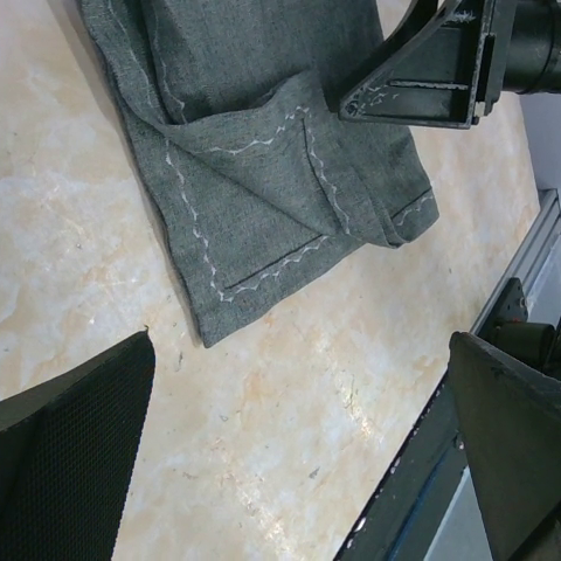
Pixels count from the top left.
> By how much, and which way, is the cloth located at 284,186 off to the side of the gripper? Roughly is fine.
1 cm to the left
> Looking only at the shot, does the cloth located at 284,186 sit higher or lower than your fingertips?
higher
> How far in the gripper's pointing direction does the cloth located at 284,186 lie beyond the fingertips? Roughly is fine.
18 cm
